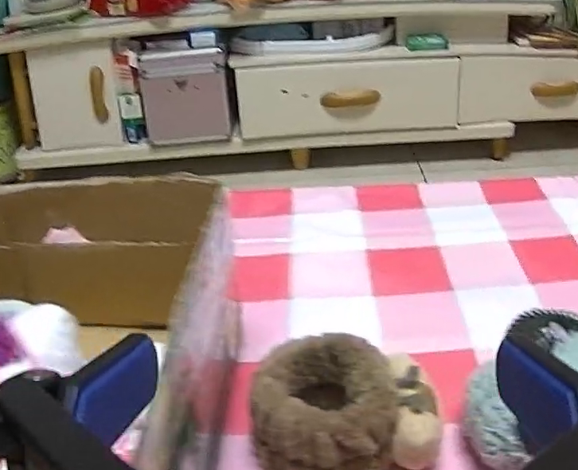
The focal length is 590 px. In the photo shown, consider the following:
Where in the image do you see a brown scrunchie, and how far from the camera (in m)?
(320,413), 0.233 m

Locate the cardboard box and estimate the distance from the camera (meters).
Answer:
(77,259), 0.328 meters

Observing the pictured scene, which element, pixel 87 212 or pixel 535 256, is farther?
pixel 535 256

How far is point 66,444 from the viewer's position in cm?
7.8

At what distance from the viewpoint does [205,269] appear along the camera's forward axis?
9.38 inches

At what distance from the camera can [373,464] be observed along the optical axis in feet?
0.782

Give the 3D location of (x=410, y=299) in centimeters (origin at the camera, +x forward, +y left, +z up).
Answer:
(36.1, -7.5, -4.1)

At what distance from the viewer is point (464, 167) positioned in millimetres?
1405

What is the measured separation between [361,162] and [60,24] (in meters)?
0.818

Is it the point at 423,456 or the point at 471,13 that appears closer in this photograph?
the point at 423,456

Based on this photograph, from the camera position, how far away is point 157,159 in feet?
5.014

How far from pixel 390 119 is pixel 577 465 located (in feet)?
4.409

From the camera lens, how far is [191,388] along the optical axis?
210 mm

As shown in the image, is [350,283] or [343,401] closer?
[343,401]

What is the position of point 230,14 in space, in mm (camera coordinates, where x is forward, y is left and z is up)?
(1243, 134, 483)

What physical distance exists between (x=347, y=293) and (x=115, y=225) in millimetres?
148

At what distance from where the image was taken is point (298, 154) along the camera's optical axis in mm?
1425

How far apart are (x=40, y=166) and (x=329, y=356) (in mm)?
1377

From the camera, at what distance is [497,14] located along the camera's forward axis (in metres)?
1.277
